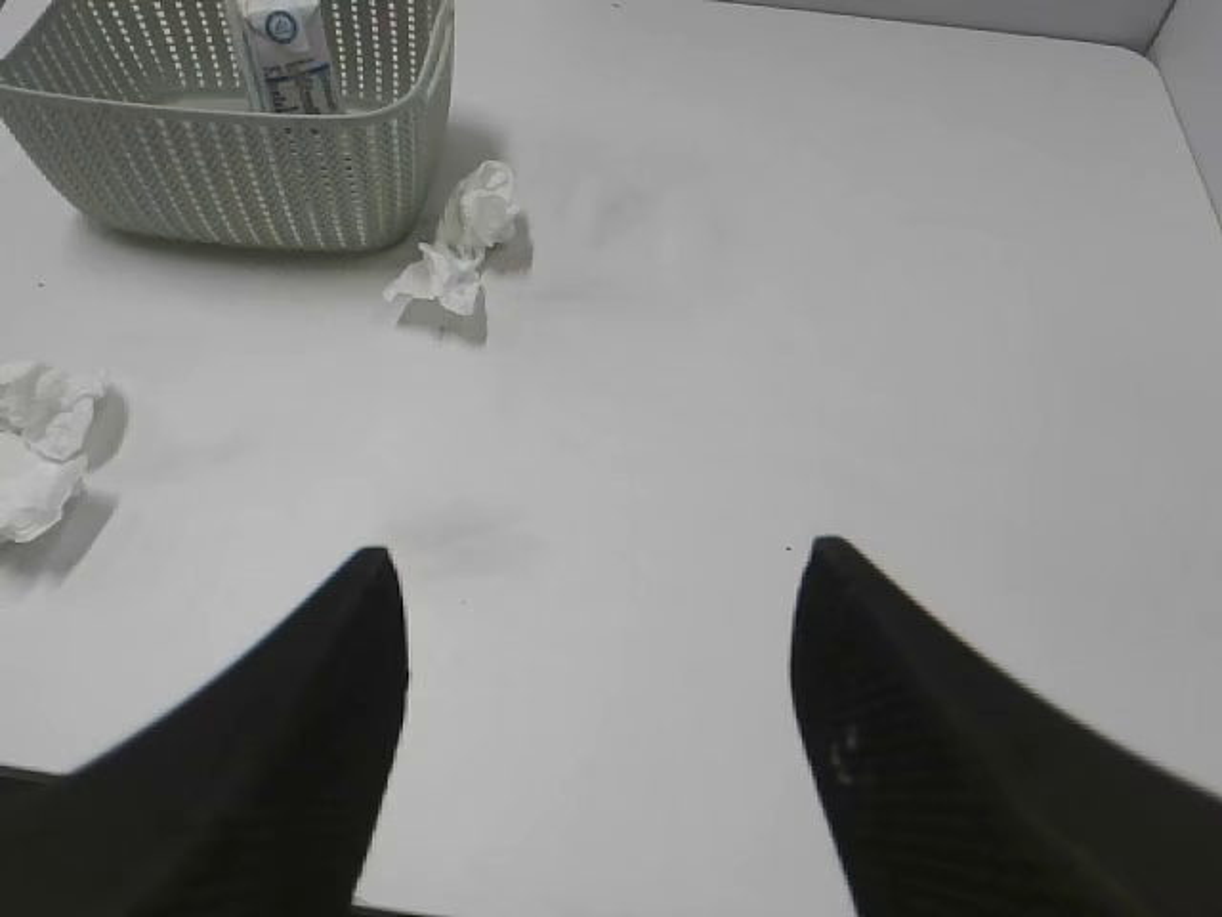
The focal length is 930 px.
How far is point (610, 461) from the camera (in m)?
0.395
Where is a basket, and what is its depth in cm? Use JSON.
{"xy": [231, 163], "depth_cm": 41.7}
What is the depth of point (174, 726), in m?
0.080
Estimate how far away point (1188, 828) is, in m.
0.062
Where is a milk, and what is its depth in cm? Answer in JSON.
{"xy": [289, 52], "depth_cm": 48.4}
